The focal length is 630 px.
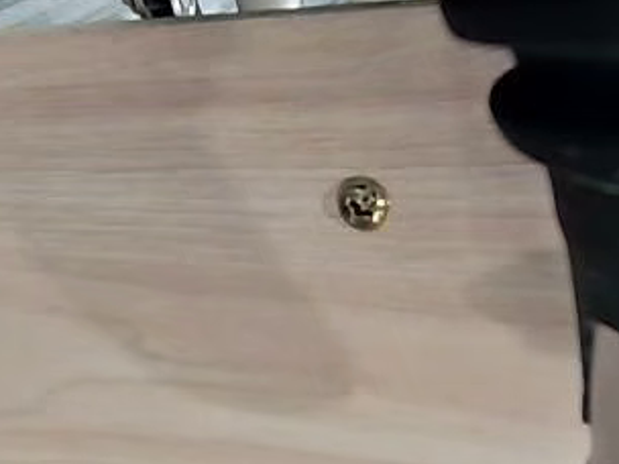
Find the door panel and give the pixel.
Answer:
(104, 414)

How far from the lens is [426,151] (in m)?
0.103

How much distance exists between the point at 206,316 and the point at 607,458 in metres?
0.090

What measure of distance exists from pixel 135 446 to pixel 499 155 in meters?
0.125

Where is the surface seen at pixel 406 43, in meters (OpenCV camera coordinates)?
(0.015, -0.029, 0.100)

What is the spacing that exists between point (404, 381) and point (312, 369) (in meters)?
0.021

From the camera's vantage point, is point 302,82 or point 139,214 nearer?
point 302,82

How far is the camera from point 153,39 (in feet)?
0.396

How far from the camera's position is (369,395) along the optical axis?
132 millimetres

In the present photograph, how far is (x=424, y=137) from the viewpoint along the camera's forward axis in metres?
0.103

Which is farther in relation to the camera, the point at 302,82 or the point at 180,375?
the point at 180,375

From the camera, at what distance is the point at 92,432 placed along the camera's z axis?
0.570ft

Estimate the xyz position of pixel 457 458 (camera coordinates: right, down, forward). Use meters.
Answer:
(0.031, 0.047, 0.129)

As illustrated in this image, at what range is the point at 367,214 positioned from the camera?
111 millimetres

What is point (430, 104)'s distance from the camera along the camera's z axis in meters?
0.101

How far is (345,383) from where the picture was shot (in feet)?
0.439

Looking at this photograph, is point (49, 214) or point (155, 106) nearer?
point (155, 106)

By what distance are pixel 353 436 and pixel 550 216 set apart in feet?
0.225
